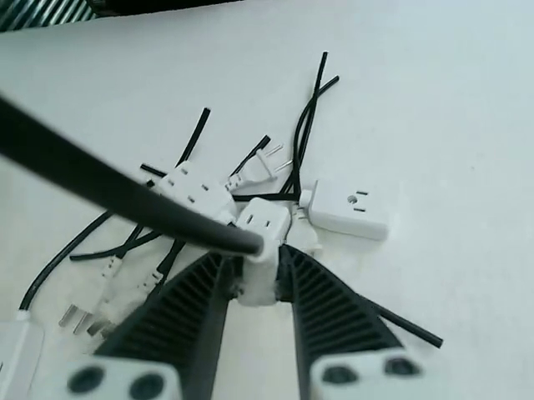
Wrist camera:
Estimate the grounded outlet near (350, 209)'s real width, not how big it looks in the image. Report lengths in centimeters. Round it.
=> 3 cm
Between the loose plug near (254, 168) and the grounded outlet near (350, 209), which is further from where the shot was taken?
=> the loose plug
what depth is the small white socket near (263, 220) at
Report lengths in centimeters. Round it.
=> 24 cm
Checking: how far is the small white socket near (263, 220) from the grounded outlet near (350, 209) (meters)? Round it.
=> 0.05 m
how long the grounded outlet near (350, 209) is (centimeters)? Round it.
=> 6 cm
